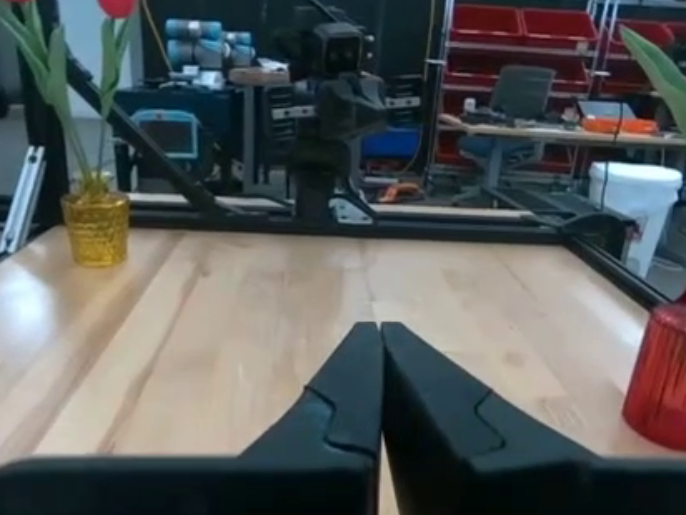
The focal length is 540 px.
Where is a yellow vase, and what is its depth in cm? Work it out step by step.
Location: (95, 209)
Edge pixels: (95, 192), (95, 265)
Size in the image = 265 - 192 = 73 px
Physical size ~ 8.4 cm
Depth = focal length * physical size / size in the image = 540 * 8.4 / 73 = 62.1 cm
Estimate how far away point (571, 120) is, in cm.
331.8
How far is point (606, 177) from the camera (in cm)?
270.5
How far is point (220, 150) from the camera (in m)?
2.863
